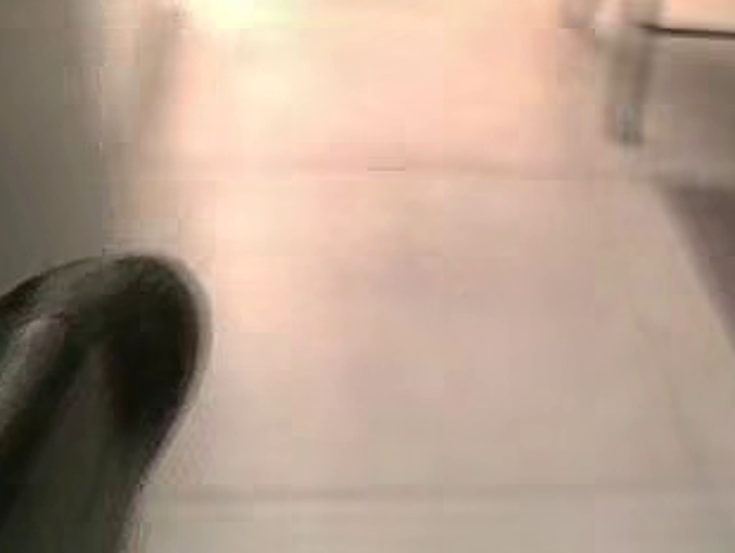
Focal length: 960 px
If you measured straight from the spot at pixel (273, 532) to the spot at pixel (152, 423) with a ruler, what would you get? I need it in millimeters. -> Roughly 860 mm.
From where this photo was taken, how far away is the spot at pixel (273, 532)? I need it in millimeters. -> Roughly 926 mm.
i need the depth for the spot at pixel (138, 304)
I need it in millimeters. -> Roughly 89 mm.
Under 200 mm from the camera, the spot at pixel (72, 338)? (yes/no) -> Yes.
Tell me if the spot at pixel (55, 321) is beyond 48 mm from the camera. (yes/no) -> Yes.
Estimate depth: the spot at pixel (160, 328). I need it in millimeters. -> Roughly 94 mm.
camera to the spot at pixel (152, 423) distance pls
I need it in millimeters. -> Roughly 98 mm.
